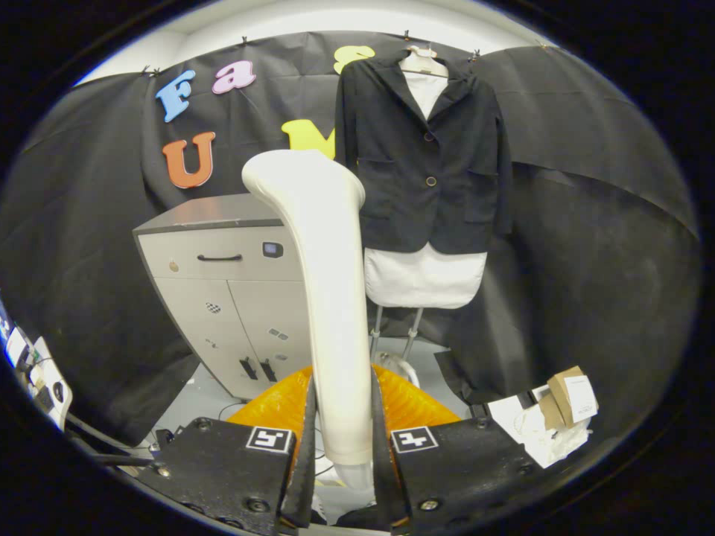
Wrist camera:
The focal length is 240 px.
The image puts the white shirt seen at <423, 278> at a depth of 59.5 cm.
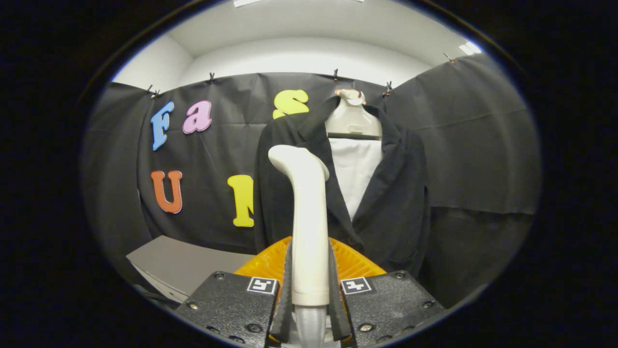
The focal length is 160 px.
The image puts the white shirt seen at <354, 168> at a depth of 30.3 cm.
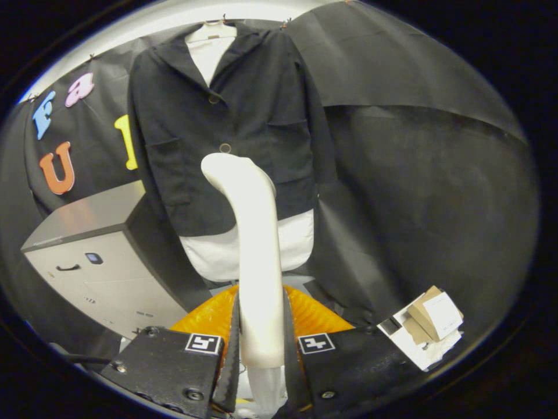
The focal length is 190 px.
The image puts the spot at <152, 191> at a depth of 35.5 cm.
